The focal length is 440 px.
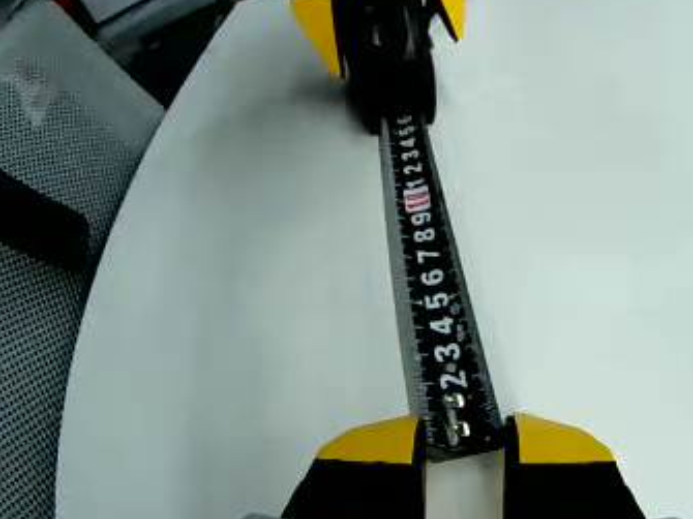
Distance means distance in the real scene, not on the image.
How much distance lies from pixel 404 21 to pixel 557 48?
11.5 centimetres

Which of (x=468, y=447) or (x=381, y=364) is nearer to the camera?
(x=468, y=447)

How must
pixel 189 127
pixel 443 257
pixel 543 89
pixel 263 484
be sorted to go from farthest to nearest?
pixel 189 127, pixel 543 89, pixel 443 257, pixel 263 484

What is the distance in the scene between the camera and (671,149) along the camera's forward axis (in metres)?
0.16

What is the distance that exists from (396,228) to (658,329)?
111 mm

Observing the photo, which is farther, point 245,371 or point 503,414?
point 245,371

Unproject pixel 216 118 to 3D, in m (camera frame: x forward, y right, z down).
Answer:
(0.301, -0.099, -0.097)

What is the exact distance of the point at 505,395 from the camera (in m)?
0.13

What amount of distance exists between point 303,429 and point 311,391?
0.01 metres

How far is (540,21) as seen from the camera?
0.26 meters

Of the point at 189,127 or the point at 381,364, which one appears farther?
the point at 189,127

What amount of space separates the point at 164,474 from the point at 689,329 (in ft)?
0.68

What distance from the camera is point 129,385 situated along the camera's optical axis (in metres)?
0.18

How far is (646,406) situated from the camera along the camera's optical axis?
0.370ft

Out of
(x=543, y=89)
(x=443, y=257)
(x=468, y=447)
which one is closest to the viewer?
(x=468, y=447)

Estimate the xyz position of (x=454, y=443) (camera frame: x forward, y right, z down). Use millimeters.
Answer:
(119, 29, 55)

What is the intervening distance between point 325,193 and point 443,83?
0.328ft

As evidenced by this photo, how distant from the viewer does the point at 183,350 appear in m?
0.18

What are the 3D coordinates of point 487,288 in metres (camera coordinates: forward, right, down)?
(0.158, 0.052, 0.011)

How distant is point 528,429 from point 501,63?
222mm

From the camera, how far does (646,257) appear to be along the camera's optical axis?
14.1cm

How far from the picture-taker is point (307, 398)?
156mm

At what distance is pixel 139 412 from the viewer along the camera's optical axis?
173mm
